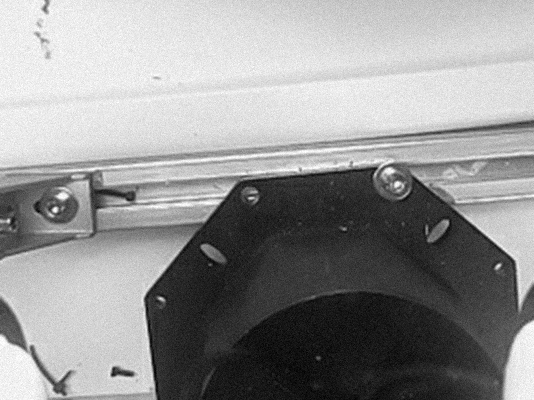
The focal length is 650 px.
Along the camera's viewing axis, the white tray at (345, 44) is 274 millimeters out.
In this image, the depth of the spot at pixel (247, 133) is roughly 280 millimeters.
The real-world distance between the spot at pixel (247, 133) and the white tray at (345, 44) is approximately 57 millimeters.
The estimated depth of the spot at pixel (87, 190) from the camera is 277 millimeters.
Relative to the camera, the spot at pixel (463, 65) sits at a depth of 275 millimeters.
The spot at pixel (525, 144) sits 280 millimeters from the camera.
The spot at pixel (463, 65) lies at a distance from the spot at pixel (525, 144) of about 43 millimeters.
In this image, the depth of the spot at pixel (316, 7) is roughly 271 millimeters.
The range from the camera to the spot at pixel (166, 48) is 274 millimeters.
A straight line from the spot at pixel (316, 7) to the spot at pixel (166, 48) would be 67 millimeters long.
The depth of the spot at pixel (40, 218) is 278 millimeters.
